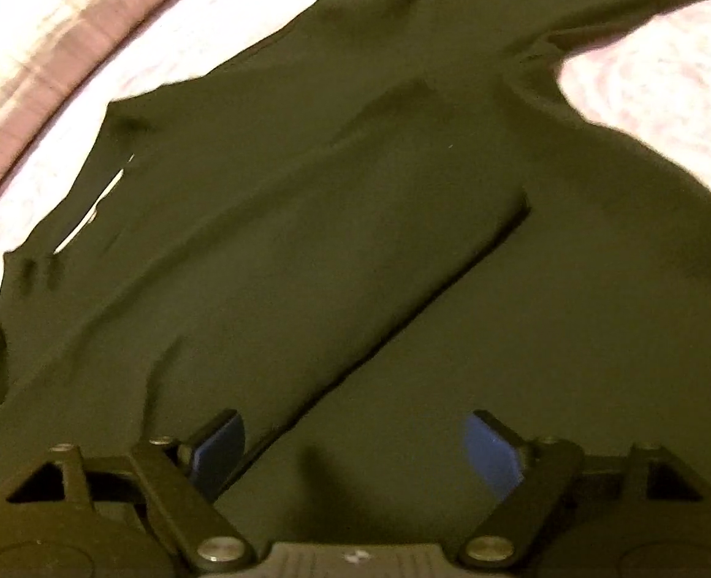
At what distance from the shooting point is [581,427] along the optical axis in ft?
0.515

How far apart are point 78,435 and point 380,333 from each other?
0.624 ft

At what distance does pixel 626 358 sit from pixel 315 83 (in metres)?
0.233

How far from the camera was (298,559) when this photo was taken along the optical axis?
58 millimetres

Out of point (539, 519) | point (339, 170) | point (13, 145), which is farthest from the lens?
point (13, 145)

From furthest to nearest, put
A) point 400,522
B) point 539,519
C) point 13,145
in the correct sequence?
1. point 13,145
2. point 400,522
3. point 539,519

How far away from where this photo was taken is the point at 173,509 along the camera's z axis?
0.072 metres

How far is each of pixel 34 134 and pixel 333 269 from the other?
38.9 centimetres

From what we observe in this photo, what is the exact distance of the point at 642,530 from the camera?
56mm

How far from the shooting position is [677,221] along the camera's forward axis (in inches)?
6.69

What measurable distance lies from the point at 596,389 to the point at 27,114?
515 mm

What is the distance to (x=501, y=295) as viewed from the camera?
18.8cm

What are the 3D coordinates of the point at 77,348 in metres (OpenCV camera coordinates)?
(-0.169, 0.033, 0.240)

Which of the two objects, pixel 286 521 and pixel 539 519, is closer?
pixel 539 519

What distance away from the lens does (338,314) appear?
0.198 m

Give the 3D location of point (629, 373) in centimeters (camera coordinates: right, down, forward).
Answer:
(11.0, 3.2, 15.8)

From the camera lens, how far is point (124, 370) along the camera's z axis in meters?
0.227

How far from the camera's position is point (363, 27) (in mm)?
279

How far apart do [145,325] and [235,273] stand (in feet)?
0.202

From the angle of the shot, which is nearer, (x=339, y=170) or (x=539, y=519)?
(x=539, y=519)

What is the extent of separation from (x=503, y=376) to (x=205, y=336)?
0.138m

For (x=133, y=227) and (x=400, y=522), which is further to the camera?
(x=133, y=227)

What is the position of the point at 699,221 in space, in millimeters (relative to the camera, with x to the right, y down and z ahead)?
(156, -34, 164)
